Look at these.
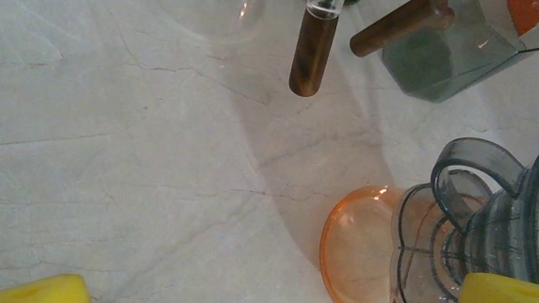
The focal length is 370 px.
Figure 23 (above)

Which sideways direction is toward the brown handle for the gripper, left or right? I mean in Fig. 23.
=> right
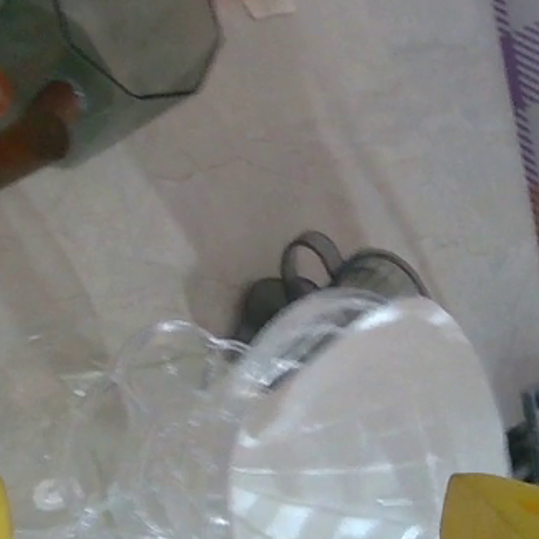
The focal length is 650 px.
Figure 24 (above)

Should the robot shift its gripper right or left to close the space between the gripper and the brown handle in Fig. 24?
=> left
